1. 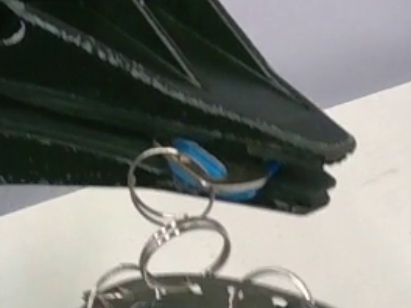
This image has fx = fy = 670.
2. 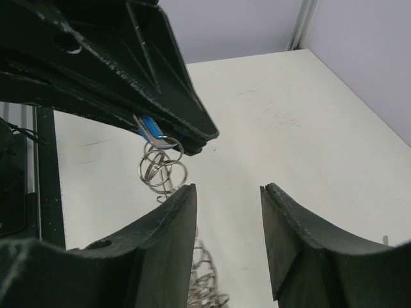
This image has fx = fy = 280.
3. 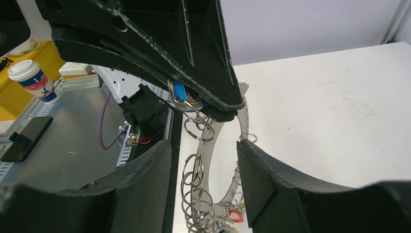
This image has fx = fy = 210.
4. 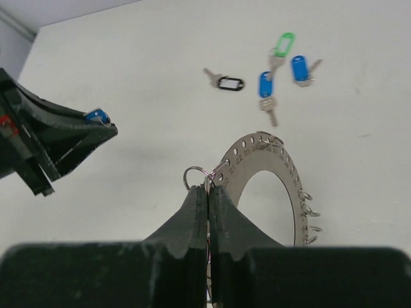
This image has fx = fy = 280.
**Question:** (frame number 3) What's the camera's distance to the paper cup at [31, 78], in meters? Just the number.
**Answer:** 0.686

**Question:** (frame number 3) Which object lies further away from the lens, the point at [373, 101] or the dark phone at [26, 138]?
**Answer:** dark phone at [26, 138]

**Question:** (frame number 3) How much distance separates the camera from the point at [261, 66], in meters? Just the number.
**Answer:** 0.692

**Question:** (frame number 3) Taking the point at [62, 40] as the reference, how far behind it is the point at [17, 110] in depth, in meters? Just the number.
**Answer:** 1.670

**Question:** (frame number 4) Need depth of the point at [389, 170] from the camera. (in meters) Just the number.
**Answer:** 0.331

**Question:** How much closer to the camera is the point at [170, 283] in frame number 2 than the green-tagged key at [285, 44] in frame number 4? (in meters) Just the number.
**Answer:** 0.354

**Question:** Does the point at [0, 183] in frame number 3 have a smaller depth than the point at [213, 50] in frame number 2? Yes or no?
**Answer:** Yes.

